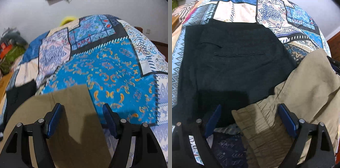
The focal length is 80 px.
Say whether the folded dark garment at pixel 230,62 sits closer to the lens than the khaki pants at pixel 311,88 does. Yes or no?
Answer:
No
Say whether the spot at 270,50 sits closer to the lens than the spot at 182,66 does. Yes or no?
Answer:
No
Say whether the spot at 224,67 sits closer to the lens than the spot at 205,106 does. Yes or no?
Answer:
No
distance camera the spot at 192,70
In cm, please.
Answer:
11.0 centimetres
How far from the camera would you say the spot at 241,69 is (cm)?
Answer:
14.3 centimetres
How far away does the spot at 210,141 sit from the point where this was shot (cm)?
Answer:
9.6 centimetres
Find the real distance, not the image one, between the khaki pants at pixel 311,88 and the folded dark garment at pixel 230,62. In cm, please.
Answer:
15.1 centimetres
